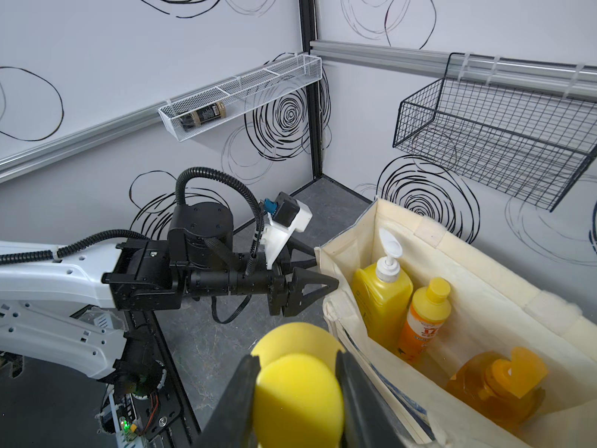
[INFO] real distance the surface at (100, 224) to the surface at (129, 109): 27.7 centimetres.
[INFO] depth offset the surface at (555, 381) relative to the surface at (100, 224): -32.1 centimetres.
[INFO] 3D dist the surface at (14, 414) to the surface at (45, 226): 37.6 centimetres.
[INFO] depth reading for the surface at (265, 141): 82.8 centimetres.
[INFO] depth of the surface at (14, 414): 52.7 centimetres.
